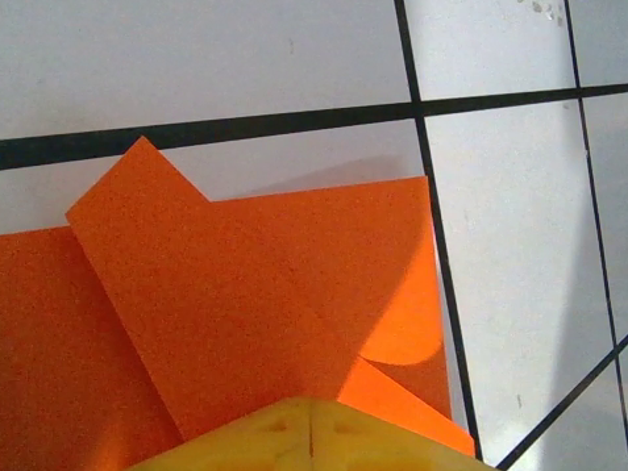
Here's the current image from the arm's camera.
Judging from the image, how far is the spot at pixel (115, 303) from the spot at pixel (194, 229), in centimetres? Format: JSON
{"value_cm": 1.6}
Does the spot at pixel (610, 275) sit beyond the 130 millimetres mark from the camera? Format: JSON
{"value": true}
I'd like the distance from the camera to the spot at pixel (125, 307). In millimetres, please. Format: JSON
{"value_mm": 74}
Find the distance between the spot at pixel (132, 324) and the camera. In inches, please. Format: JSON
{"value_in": 2.9}
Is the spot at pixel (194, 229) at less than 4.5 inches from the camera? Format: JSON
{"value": true}
